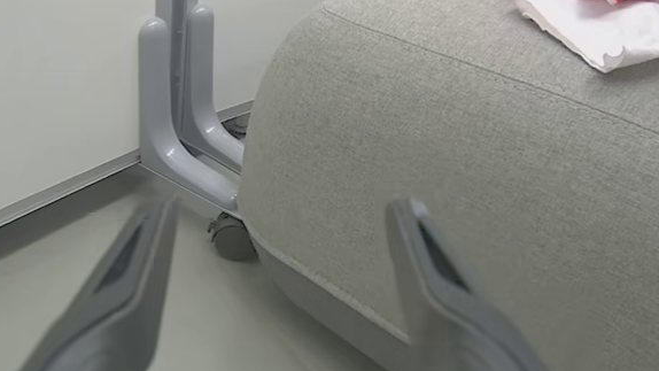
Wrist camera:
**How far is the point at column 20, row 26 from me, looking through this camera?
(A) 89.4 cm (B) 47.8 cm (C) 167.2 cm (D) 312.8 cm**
B

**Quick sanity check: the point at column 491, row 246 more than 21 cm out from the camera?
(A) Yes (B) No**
A

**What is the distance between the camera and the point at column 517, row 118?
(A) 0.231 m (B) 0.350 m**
B

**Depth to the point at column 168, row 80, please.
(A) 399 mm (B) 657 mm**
B

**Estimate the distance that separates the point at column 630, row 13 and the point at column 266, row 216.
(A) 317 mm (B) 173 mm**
A

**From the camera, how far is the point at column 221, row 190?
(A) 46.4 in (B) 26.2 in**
B

